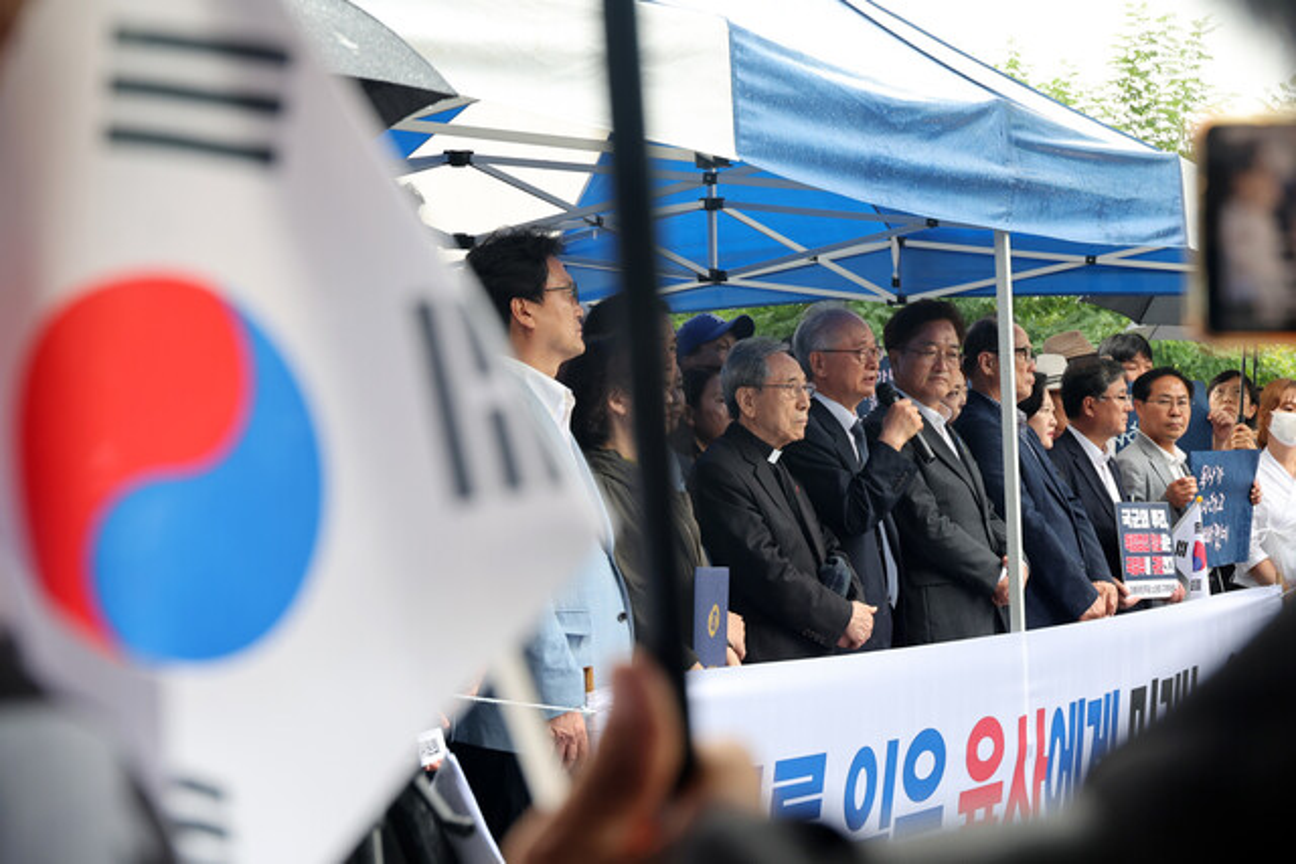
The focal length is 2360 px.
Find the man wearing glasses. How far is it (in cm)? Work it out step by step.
Pixel: (598, 575)
Endpoints: (501, 836), (543, 235)
Span in the image = sqrt((543 - 501)^2 + (836 - 235)^2) = 602 px
Physical span ≈ 108.8 cm
Depth = focal length * physical span / span in the image = 2360 * 108.8 / 602 = 426.5 cm
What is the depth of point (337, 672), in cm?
274.3
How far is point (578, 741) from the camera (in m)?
4.171
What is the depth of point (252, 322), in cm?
279.6
